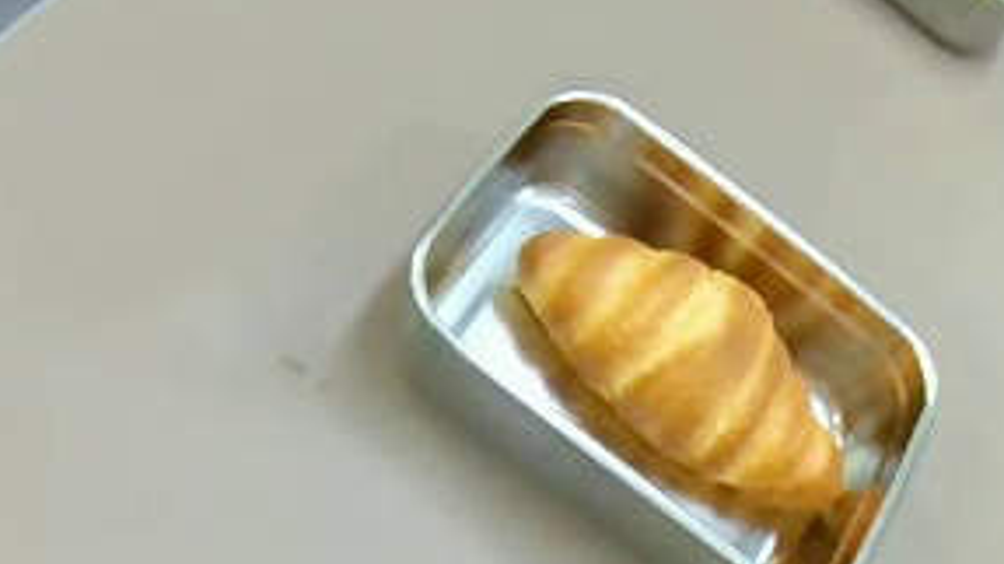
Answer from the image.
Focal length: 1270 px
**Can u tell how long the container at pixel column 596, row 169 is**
About 19.0 cm.

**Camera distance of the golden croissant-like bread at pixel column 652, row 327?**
The depth is 44.1 cm.

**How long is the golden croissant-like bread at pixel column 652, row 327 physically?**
It's 14.0 cm long.

